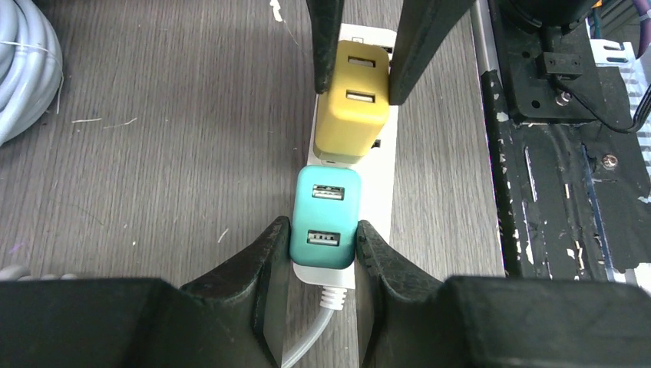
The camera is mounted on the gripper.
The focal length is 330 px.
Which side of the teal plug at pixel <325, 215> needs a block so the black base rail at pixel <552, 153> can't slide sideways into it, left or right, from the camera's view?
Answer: Right.
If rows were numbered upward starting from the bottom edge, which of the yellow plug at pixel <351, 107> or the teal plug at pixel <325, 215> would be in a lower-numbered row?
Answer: The teal plug.
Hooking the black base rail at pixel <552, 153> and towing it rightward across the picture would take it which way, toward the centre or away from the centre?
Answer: Away from the centre.
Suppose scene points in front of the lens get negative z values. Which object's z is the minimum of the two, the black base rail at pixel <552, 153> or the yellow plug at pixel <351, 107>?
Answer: The black base rail.
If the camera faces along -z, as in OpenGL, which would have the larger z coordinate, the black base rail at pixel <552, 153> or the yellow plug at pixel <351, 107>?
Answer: The yellow plug.
